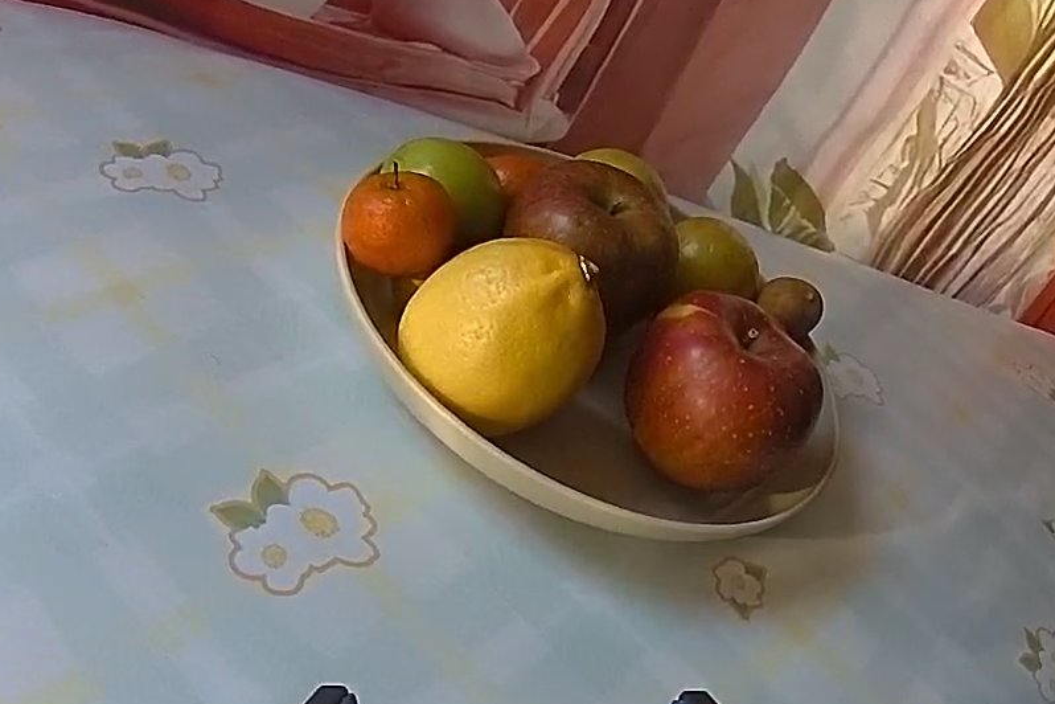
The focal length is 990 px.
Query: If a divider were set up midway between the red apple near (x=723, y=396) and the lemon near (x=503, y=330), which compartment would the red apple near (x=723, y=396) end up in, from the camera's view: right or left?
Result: Right.
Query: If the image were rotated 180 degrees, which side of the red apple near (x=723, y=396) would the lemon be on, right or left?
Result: Right.
